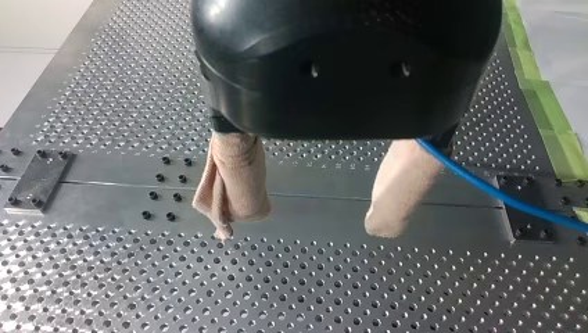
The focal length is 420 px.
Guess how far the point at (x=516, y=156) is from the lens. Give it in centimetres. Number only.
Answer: 59.2
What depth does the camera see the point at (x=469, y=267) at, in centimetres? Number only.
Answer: 48.5
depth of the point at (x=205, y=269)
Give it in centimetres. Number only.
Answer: 47.8
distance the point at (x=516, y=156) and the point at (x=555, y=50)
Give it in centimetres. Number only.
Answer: 30.1
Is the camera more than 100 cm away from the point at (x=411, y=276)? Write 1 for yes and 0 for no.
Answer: 0
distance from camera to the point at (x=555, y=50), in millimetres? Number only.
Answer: 757
